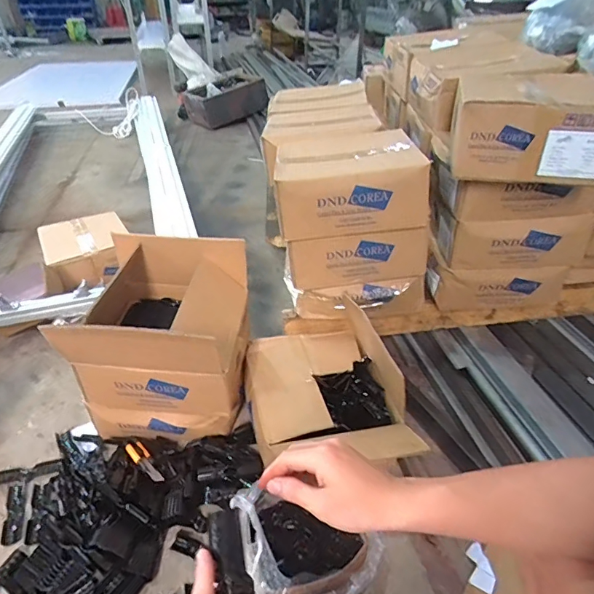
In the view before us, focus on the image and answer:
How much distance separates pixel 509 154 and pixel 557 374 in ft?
1.91

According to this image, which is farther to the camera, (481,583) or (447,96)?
(447,96)

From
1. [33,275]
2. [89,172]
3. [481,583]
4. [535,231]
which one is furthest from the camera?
[89,172]

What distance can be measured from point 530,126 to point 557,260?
387 millimetres

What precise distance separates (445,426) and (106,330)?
74.3cm

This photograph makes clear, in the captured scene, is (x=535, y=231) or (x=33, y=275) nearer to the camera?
(x=535, y=231)

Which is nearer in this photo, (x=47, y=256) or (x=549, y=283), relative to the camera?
(x=549, y=283)

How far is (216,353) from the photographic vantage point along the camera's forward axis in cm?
77.4

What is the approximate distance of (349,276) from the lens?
3.297 ft

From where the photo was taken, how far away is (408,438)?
0.80 meters

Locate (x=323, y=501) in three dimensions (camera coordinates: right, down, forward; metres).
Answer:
(0.026, 0.199, 0.429)

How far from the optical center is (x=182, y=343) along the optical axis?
2.501ft

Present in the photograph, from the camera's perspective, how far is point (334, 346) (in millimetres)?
1079

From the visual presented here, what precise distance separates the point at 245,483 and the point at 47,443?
0.47 m

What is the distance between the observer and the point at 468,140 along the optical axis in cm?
83.3

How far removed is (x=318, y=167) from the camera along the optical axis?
3.040ft

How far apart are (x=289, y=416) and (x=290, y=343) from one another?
23.8 cm

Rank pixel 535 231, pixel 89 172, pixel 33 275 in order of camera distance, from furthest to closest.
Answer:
pixel 89 172 → pixel 33 275 → pixel 535 231

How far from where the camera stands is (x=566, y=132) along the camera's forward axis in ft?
2.55

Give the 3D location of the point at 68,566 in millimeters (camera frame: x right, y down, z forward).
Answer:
(-399, 472, 769)

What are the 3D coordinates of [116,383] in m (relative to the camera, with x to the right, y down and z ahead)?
(-0.362, 0.172, 0.879)

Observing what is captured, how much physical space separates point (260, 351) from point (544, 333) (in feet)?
2.53

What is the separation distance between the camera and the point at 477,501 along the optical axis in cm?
41.0
